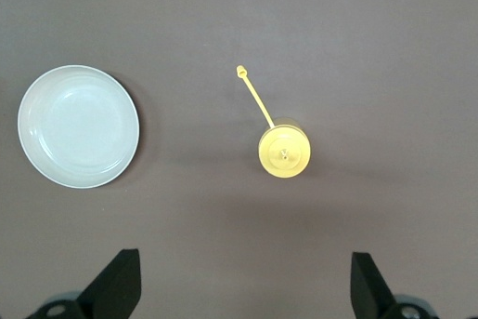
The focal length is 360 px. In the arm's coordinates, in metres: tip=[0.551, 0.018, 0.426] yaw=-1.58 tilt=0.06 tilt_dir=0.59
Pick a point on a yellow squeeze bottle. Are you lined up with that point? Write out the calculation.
Yellow squeeze bottle: at (284, 149)
Going straight down, the gripper lands at: (268, 165)
Gap right in the picture: about 0.020 m
Gap up in the picture: about 0.019 m
Picture right, in the arm's axes = (cos(yaw), sin(yaw)) = (cos(-1.58), sin(-1.58)) = (-0.009, -1.000)
Picture up, in the arm's axes = (-sin(yaw), cos(yaw)) = (1.000, -0.009)
Move = gap right * picture right + gap up * picture up = 0.020 * (-0.009, -1.000) + 0.019 * (1.000, -0.009) = (0.019, -0.020) m
Target = tip + move = (0.551, 0.018) + (0.019, -0.020) = (0.570, -0.002) m
Distance to move = sqrt(0.019^2 + (-0.020)^2) = 0.028 m
Lined up (within 0.02 m)? 0.028 >= 0.02, so no
